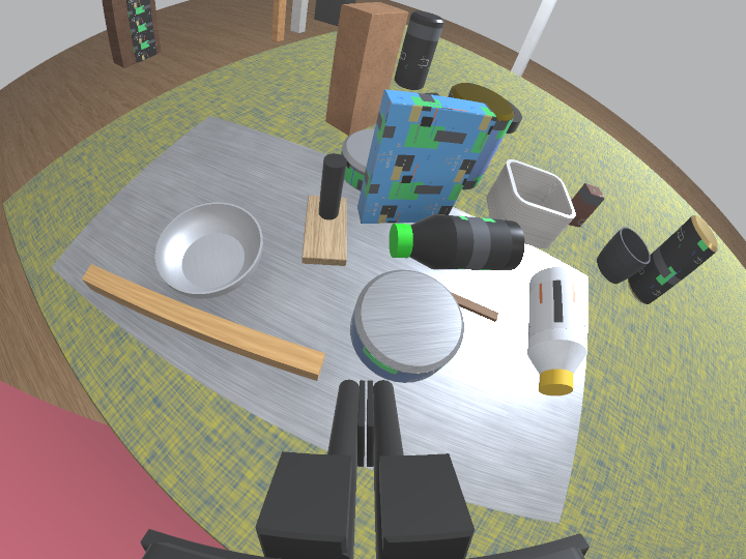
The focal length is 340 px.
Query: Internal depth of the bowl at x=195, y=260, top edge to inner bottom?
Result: Approx. 23mm.
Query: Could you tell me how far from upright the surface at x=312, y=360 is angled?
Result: Approx. 90 degrees.
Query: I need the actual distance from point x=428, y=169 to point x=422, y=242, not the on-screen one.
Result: Approx. 65mm.
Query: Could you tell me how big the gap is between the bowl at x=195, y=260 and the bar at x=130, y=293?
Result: Approx. 6mm.
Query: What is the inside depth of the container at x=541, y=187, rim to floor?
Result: Approx. 51mm.
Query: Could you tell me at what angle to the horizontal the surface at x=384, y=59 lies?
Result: Approx. 90 degrees.
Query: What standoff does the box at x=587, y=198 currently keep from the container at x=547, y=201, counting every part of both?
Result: Approx. 38mm.
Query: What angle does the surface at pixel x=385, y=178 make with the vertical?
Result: Approx. 0 degrees.
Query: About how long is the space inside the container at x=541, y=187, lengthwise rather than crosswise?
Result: Approx. 73mm.
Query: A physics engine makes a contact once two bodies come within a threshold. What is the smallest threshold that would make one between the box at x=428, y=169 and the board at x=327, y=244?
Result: Approx. 12mm.
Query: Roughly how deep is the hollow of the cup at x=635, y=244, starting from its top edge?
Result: Approx. 48mm.
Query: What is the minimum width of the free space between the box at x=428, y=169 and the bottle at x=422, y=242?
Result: Approx. 18mm.
